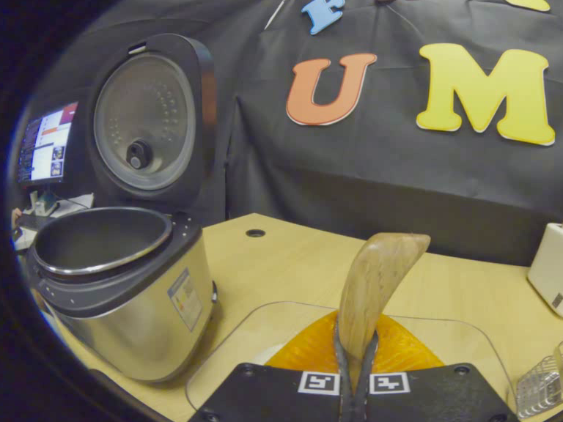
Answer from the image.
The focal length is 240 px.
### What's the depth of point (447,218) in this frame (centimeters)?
50.8 cm

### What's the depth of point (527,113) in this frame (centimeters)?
29.4 cm

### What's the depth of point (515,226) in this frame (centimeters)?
37.6 cm

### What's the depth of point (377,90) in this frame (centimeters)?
58.6 cm

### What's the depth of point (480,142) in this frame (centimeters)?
40.8 cm

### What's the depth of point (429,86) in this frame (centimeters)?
47.4 cm

